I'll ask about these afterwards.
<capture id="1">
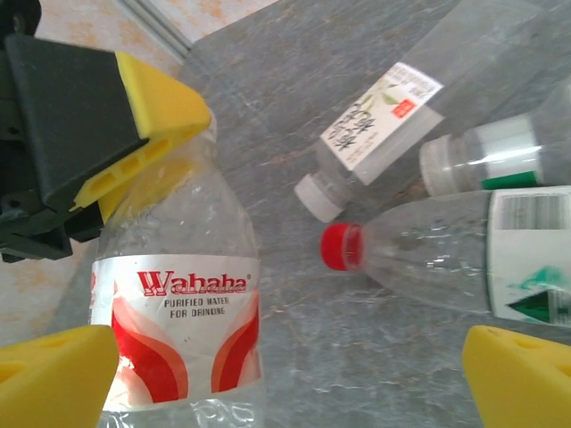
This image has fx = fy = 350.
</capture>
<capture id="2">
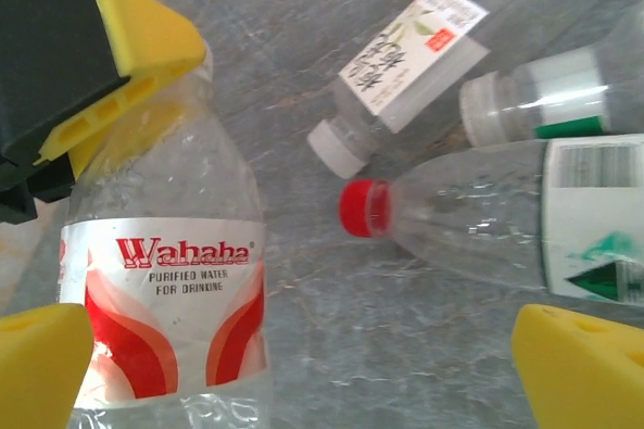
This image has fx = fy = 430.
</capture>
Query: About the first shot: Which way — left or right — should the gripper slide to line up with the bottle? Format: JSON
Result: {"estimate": "right"}
